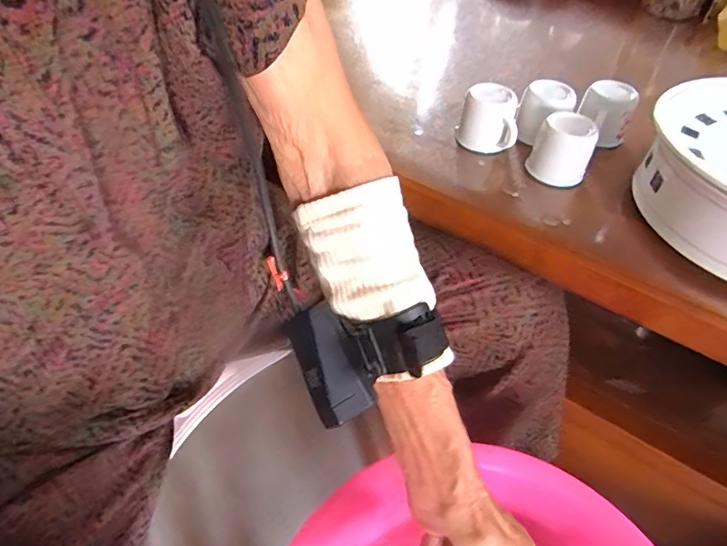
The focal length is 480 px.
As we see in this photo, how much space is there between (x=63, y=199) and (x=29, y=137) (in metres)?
0.048

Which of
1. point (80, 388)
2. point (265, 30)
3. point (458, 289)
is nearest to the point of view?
point (265, 30)

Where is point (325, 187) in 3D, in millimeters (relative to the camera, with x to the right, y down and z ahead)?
(-24, -54, 297)

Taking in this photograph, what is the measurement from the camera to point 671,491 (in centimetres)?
51.7

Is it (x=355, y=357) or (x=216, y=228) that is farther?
(x=216, y=228)

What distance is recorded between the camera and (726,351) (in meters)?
0.361

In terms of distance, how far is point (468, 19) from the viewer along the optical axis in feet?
3.652

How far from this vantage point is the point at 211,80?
260 millimetres

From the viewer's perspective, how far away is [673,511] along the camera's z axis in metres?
0.532

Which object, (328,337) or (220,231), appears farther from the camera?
(220,231)

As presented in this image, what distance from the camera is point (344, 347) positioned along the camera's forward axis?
0.940 feet

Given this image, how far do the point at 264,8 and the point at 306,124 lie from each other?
6.6 centimetres

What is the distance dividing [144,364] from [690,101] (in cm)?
50.9

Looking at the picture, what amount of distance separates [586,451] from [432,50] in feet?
3.493

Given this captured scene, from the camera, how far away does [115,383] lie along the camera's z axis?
1.104 ft

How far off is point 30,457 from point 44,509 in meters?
0.037

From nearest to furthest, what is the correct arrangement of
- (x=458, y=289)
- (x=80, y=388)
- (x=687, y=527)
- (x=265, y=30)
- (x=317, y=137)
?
(x=265, y=30) → (x=317, y=137) → (x=80, y=388) → (x=458, y=289) → (x=687, y=527)

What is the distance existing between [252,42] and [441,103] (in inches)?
45.28

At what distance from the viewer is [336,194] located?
0.291 meters

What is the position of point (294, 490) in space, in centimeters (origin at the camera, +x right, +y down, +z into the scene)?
(-10.3, 32.6, 71.3)

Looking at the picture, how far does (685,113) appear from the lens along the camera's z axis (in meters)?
0.424

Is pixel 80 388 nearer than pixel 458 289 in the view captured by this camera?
Yes

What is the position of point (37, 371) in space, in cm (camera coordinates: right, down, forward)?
(-21.2, 6.4, 31.0)
